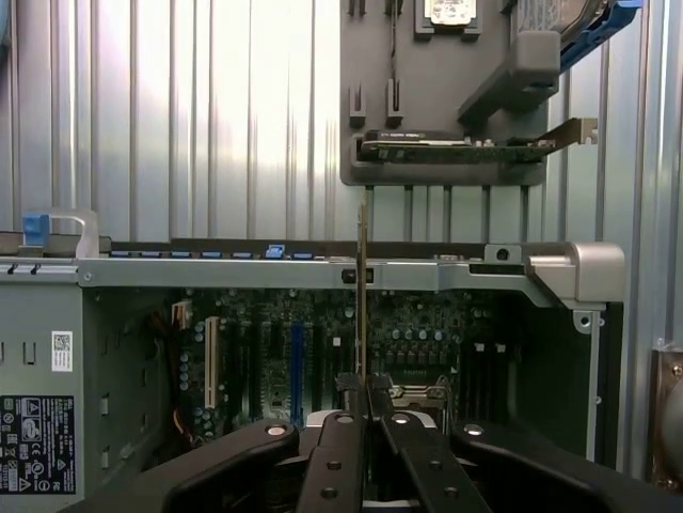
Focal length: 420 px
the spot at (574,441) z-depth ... 286 mm
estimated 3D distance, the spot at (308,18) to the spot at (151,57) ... 164 mm
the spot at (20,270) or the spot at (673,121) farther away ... The spot at (673,121)
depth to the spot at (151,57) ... 420 mm
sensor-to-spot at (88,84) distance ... 420 mm
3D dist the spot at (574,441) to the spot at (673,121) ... 358 mm
